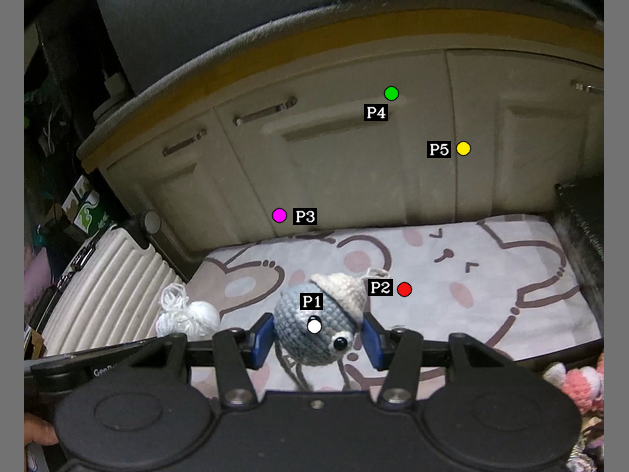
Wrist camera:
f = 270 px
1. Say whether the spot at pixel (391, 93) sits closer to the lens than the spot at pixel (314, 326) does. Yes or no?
No
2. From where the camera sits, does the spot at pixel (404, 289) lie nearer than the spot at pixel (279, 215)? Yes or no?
Yes
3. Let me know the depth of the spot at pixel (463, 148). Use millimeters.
341 mm or so.
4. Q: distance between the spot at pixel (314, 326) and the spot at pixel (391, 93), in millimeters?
Best guess: 326 mm.
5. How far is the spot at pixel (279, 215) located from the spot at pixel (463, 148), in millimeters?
Somewhere around 346 mm.
